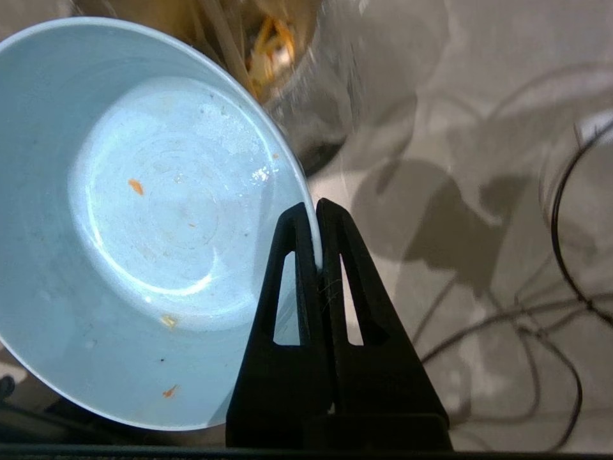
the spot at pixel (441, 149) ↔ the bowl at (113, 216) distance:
49.8 centimeters
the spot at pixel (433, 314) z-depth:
57.6 centimeters
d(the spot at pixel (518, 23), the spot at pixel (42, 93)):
61.6 centimeters
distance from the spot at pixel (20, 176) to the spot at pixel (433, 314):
53.3 centimeters
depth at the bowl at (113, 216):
16.0 centimeters
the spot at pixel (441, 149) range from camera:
57.3 centimeters
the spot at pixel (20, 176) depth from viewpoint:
13.8 centimeters
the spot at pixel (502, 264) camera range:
56.7 centimeters
